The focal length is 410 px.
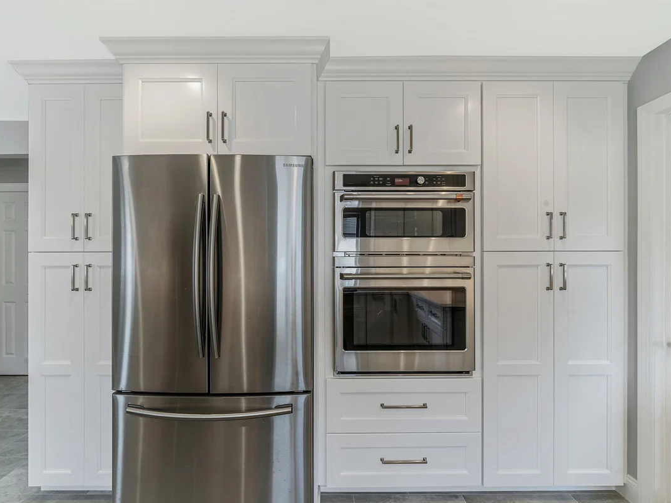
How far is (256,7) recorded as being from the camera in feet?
5.57

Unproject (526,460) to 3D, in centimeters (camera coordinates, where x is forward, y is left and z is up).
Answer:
(218, -100, -110)

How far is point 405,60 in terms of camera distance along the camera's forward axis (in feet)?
6.88

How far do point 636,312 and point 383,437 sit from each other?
1464 mm

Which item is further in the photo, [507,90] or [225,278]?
[507,90]

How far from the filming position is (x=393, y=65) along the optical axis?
2.11 m

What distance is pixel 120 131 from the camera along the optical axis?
2180 mm

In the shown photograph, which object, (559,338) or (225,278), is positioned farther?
(559,338)

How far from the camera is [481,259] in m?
2.18

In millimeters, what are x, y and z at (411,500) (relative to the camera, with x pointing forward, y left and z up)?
(2218, -407, -1333)

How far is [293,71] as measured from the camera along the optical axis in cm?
198

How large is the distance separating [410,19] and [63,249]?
2062 mm

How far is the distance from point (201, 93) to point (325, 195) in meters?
0.78

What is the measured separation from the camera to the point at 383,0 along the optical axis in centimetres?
164

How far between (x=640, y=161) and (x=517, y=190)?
0.61 meters

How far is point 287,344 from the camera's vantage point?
5.99ft

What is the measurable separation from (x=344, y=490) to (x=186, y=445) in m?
0.91

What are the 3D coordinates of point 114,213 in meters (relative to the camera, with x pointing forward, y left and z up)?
(1.81, 0.98, 0.17)

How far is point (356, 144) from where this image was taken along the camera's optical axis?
7.06ft

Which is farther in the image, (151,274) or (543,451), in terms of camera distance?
(543,451)

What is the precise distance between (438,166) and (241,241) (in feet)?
3.58
